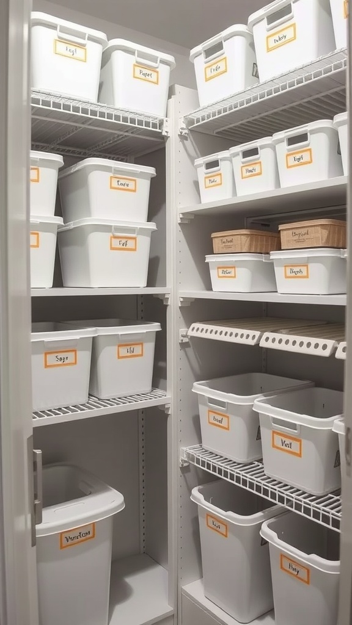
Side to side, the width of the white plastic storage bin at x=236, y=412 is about 31 cm.
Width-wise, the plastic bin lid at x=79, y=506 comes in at 29 cm.
